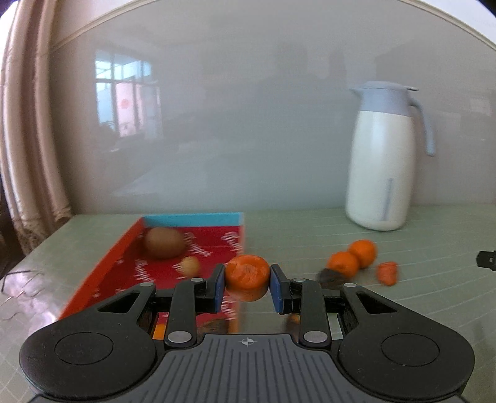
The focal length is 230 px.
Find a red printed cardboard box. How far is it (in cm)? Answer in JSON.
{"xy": [124, 263], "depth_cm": 28.4}
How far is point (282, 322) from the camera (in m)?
0.226
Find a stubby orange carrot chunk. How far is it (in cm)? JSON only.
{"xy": [247, 277], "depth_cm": 12.6}
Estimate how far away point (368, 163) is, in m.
0.347
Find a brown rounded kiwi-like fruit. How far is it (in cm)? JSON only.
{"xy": [164, 243], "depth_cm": 31.6}
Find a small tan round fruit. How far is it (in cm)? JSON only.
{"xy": [190, 266], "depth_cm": 28.6}
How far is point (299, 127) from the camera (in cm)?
44.0
